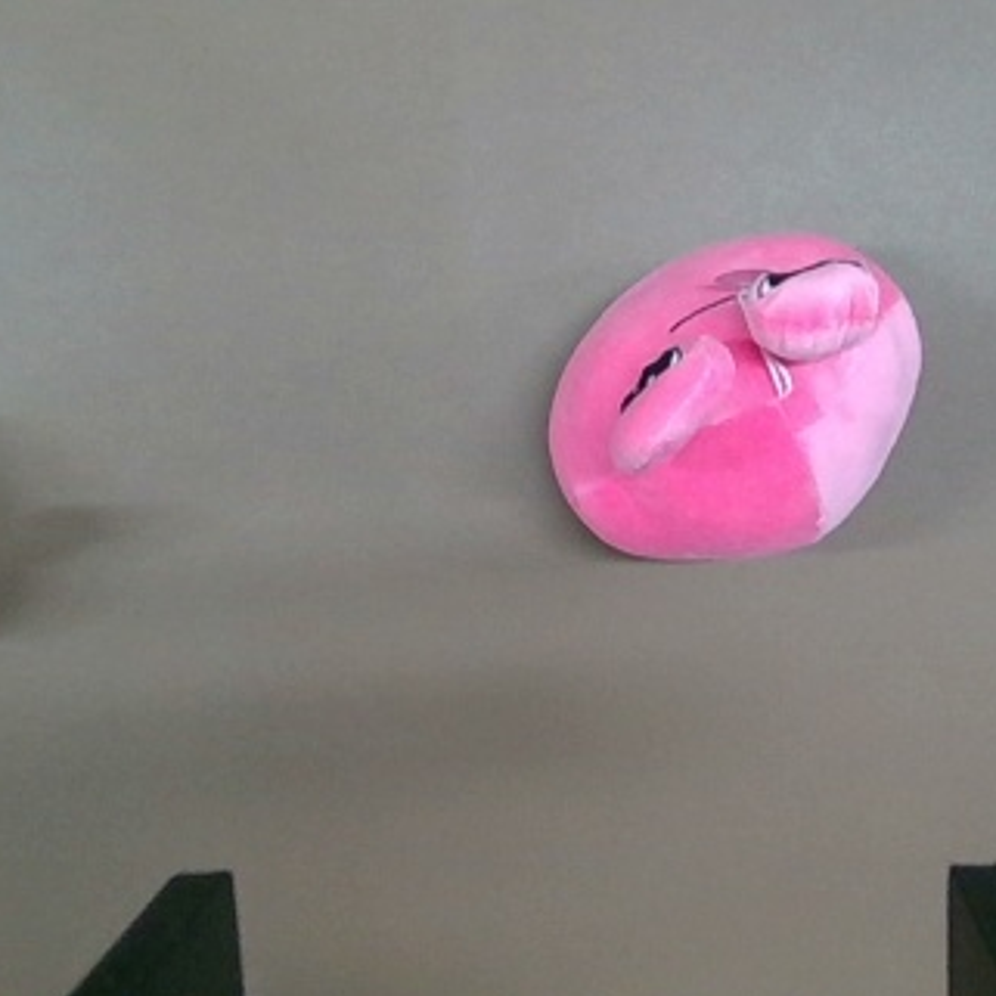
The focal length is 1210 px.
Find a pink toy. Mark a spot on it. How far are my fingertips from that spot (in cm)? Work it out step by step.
Where the fingertips would meet: at (595, 886), depth ~ 16.4 cm
Pink toy: at (733, 404), depth ~ 50.5 cm
Forward = object depth - fingertip depth = 50.5 - 16.4 = 34.1 cm
Right of the fingertips ~ 3.6 cm
Down from the fingertips ~ -7.8 cm
Distance = sqrt(forward**2 + right**2 + down**2) = sqrt(34.1**2 + 3.6**2 + (-7.8)**2) = 35.2 cm
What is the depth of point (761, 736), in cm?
68.0
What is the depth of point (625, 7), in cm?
64.3
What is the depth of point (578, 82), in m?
0.646
